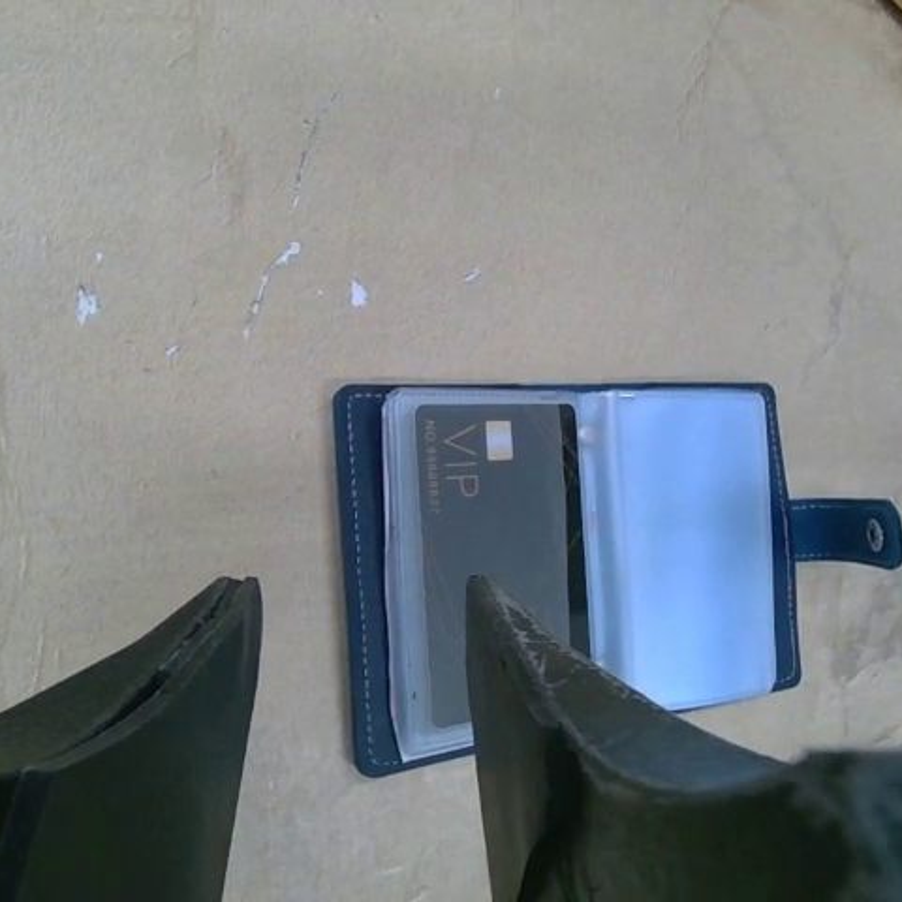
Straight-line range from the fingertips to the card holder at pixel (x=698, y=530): 14.3cm.
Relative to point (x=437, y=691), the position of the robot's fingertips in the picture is higher.
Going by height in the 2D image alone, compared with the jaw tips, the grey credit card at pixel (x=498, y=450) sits higher.
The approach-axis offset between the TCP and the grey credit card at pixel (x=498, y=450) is 7.2cm.
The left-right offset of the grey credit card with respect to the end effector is 3.4cm right.
